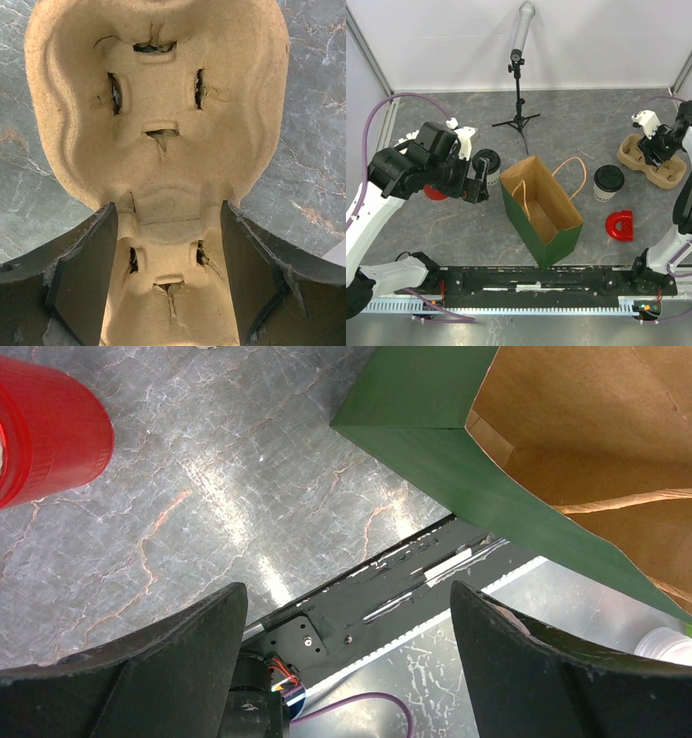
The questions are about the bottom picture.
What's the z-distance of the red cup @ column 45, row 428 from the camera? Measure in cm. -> 22.3 centimeters
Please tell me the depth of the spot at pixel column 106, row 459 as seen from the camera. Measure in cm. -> 32.5 centimeters
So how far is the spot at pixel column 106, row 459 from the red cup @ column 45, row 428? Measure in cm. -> 10.7 centimeters
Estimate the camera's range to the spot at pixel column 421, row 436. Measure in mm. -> 176 millimeters
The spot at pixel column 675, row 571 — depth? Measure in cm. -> 22.2 centimeters
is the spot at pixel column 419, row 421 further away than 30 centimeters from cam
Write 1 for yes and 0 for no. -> 0
